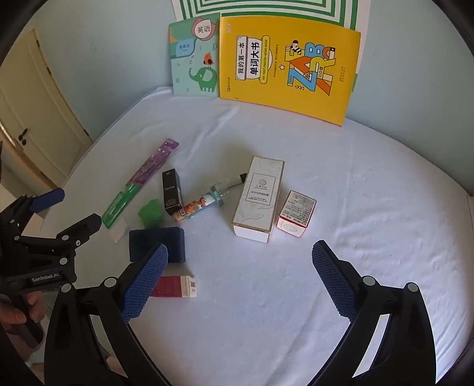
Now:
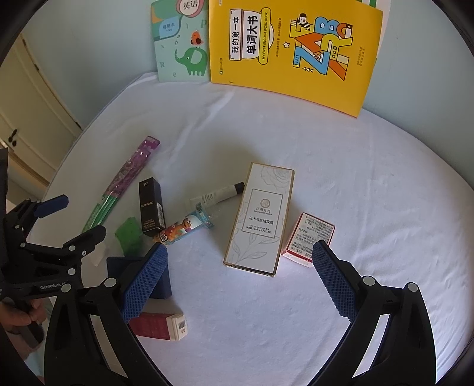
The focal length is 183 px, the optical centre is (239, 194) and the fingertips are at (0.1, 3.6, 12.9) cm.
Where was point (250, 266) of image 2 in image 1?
[252, 225]
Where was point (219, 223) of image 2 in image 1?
[227, 202]
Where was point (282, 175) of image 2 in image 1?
[275, 164]
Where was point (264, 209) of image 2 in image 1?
[262, 186]
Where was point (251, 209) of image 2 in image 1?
[252, 186]
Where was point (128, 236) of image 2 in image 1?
[150, 214]
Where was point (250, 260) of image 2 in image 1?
[251, 220]
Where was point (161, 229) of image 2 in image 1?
[180, 207]
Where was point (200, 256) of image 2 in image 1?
[211, 229]
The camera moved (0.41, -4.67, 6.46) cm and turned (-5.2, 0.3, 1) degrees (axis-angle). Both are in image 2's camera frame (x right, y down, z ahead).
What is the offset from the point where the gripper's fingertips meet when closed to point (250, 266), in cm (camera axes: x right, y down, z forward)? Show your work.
Same point in image 1: (252, 225)
Lens distortion: too large to triangulate
Depth ≈ 15.0 cm
Right of the camera ≈ 1.0 cm
Down from the camera ≈ 6.3 cm
From the fingertips = (right, down, depth) - fingertips = (1.0, 6.3, 15.0) - (0.1, 3.6, 12.9) = (0.9, 2.7, 2.1) cm
Between the fingers? no
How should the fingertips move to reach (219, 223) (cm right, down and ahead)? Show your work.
Same point in image 1: (227, 202)
Lens distortion: small
Corrected for the turn = (227, 202) rotated by (5.2, -0.3, -1) degrees = (226, 186)
Disparity in y = 186 - 223 = -37 px
Pixels from centre = 186 - 194 = -8 px
Depth = (focal length * move down - pixels from centre * move ahead) / disparity = (183 * (-4.67) - (-8) * 6.46) / (-37) = (-854.61 - (-51.68)) / (-37) = -802.93 / (-37) = 21.7 cm
Right of the camera = (x - centre x) * depth / focal length = (219 - 239) * 21.7 / 183 = -2.4 cm
Down from the camera = (y - centre y) * depth / focal length = (223 - 194) * 21.7 / 183 = 3.4 cm
From the fingertips = (right, down, depth) - fingertips = (-2.4, 3.4, 21.7) - (0.1, 3.6, 12.9) = (-2.5, -0.2, 8.8) cm
Between the fingers? no
